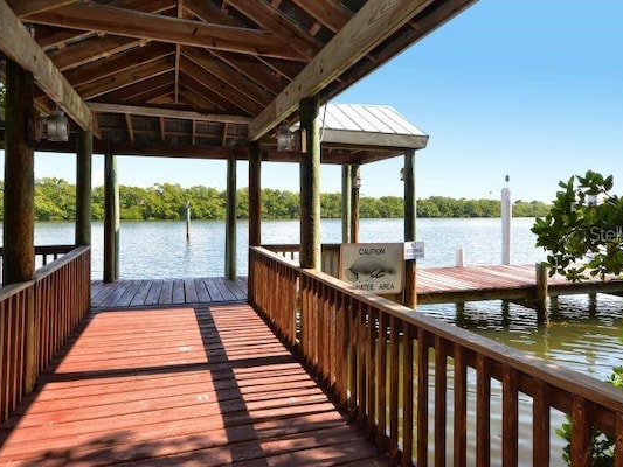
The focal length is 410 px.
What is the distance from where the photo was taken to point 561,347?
720 centimetres

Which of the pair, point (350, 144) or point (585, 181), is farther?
point (350, 144)

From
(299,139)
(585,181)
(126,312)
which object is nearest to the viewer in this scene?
(585,181)

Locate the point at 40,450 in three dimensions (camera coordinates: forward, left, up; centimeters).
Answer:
(228, 151, -121)

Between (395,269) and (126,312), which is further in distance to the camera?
(395,269)

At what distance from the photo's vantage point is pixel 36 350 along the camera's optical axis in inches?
129

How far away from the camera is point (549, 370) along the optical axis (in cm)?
138

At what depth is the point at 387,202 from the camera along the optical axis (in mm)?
49740

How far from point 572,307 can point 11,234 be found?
1143cm

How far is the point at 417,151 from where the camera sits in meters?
7.81

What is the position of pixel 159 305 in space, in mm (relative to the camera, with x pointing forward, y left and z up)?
(5910, 2182, -1032)

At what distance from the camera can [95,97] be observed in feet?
18.0

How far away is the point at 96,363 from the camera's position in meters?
3.63

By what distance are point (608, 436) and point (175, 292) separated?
6.46 meters

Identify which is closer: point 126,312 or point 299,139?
point 299,139

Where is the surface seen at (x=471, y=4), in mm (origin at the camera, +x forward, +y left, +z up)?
(2233, -856, 1228)

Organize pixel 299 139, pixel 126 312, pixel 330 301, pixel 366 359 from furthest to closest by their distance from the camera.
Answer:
1. pixel 126 312
2. pixel 299 139
3. pixel 330 301
4. pixel 366 359

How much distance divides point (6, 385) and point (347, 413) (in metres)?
2.24

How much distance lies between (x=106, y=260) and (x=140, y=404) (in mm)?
5540

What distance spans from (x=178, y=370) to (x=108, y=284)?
4898 mm

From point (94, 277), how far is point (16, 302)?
1018cm

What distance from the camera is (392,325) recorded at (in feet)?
8.01

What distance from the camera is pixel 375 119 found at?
835cm
